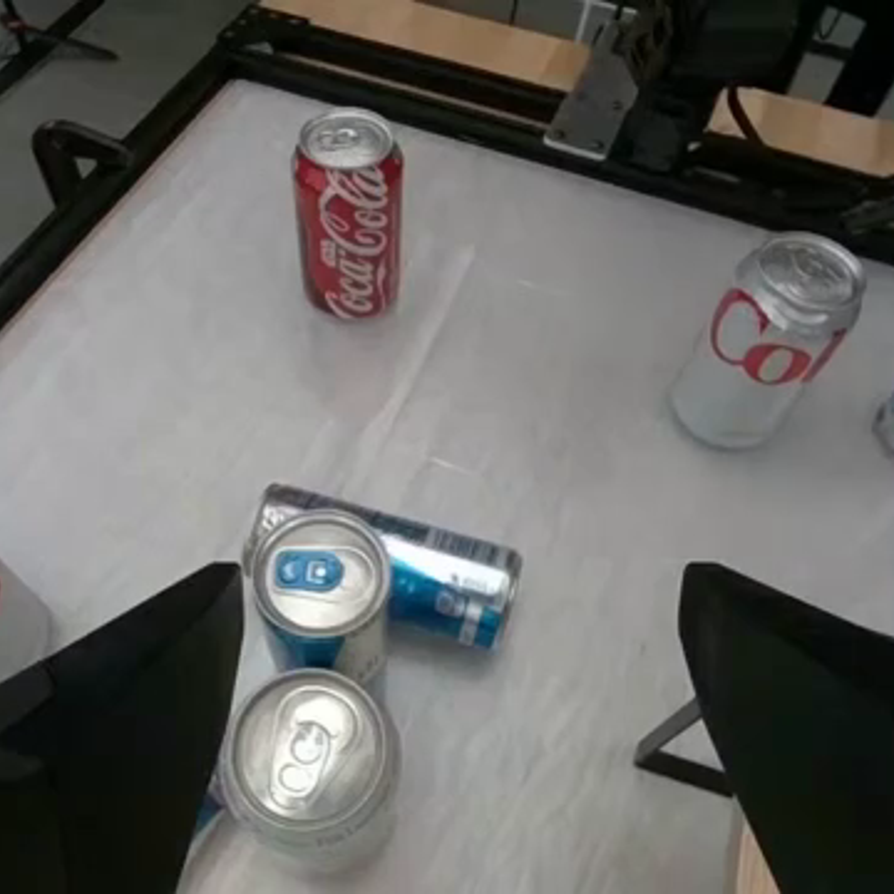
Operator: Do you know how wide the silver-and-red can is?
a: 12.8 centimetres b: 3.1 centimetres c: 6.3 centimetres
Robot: c: 6.3 centimetres
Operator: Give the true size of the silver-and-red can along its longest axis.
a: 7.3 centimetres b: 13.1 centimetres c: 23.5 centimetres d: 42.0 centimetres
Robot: b: 13.1 centimetres
